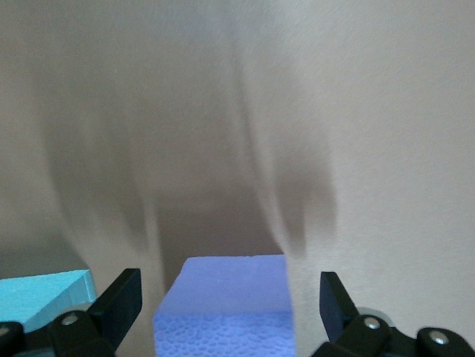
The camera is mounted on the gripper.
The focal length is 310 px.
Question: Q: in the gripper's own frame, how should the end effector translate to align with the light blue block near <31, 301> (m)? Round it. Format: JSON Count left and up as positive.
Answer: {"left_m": 0.10, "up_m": 0.00}

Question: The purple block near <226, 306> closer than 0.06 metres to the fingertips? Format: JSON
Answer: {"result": true}

